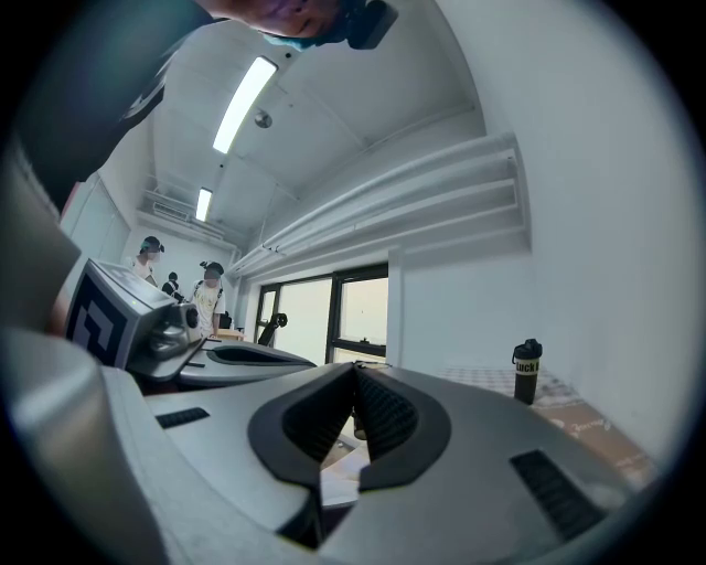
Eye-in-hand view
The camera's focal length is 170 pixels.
Operator: Estimate how far from the lens the point at (298,255) is.
Robot: Around 7.9 feet.
Operator: Compare the point at (386,249) with the point at (319,194): which one is closer to the camera?
Robot: The point at (386,249) is the nearer one.
Operator: What's the distance to the point at (445,253) from the camera position?
Robot: Maybe 3.7 feet.
Operator: Depth comparison between the point at (277,215) and the point at (484,212): which is farther?
Robot: Farther: the point at (277,215)
Operator: What's the range from the camera to the point at (236,180)?
Robot: I'd estimate 7.5 feet.
Operator: Measure the point at (484,212) to the point at (319,194), straight line.
Robot: About 6.6 feet, straight-line.
